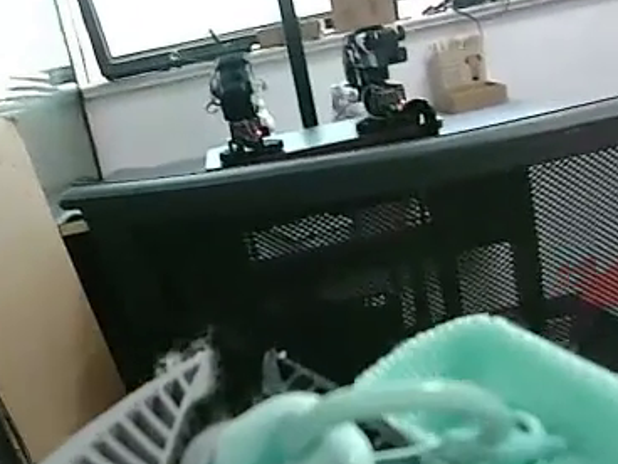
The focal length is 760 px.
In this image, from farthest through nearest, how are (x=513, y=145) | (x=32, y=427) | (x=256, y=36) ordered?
(x=256, y=36), (x=32, y=427), (x=513, y=145)

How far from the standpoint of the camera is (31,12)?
1771mm

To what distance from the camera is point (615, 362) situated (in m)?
0.603

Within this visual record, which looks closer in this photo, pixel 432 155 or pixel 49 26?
pixel 432 155

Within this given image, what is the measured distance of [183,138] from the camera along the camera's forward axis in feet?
6.877

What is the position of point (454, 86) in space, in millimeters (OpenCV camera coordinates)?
(407, -408, 2142)

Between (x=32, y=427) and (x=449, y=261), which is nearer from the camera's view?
(x=449, y=261)

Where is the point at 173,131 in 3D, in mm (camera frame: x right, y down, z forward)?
(-376, -278, 2090)

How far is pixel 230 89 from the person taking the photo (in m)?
1.140

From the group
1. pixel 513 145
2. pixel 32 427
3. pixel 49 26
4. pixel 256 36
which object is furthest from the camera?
pixel 256 36

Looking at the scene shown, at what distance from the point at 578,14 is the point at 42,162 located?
1.553 m

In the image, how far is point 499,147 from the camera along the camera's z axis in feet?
1.475

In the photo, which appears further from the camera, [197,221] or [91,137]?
[91,137]

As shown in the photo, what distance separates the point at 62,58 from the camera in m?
1.949

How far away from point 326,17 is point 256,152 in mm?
1210

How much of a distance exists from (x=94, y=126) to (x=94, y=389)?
917mm

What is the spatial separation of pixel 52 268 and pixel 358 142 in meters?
0.602

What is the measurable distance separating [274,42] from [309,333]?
69.46 inches

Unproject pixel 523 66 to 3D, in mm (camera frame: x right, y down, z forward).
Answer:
(624, -484, 2242)

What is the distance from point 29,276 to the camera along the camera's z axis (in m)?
1.255

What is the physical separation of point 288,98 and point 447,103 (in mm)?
444

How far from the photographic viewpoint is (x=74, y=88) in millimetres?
2001

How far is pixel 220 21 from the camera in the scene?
2255 mm
